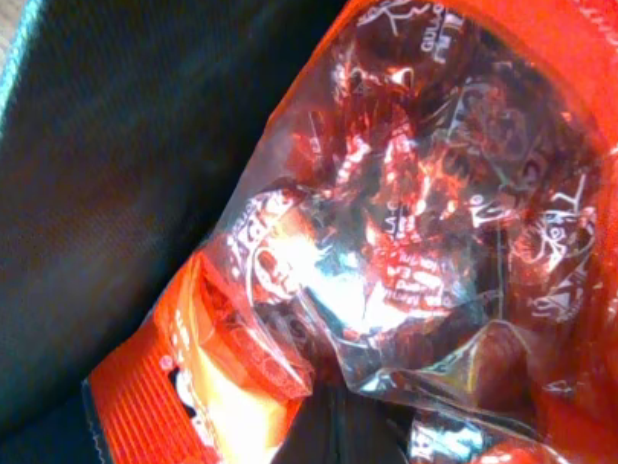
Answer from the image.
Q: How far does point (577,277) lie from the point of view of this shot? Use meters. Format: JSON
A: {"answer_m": 0.078}
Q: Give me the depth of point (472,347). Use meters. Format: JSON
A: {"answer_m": 0.082}
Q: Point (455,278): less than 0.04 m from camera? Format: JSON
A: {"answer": false}
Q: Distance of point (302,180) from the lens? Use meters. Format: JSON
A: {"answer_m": 0.092}
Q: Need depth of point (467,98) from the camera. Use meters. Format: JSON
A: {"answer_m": 0.083}
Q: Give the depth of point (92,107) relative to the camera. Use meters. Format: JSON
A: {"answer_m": 0.064}
